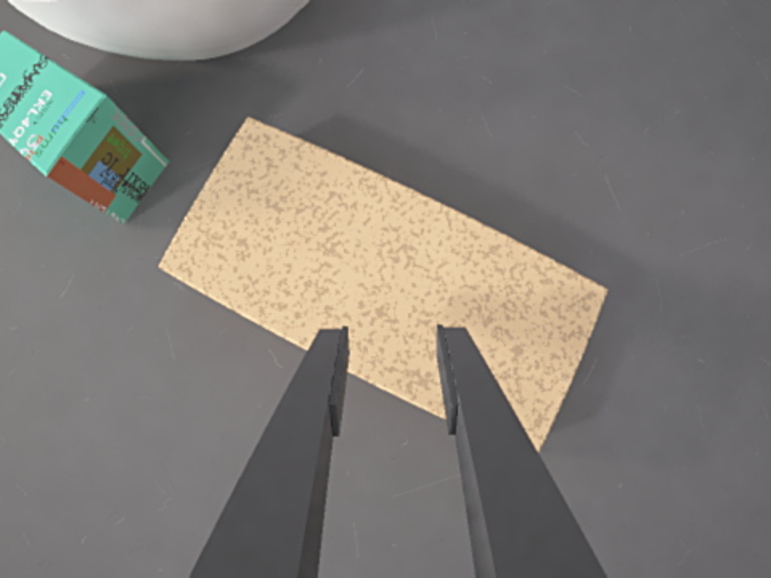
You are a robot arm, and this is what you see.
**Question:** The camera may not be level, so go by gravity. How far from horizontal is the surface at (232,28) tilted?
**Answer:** About 66 degrees.

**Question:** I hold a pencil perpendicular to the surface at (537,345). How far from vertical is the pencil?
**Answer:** About 0 degrees.

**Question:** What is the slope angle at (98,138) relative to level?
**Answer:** About 90 degrees.

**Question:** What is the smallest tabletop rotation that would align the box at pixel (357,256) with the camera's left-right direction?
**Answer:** About 27 degrees.

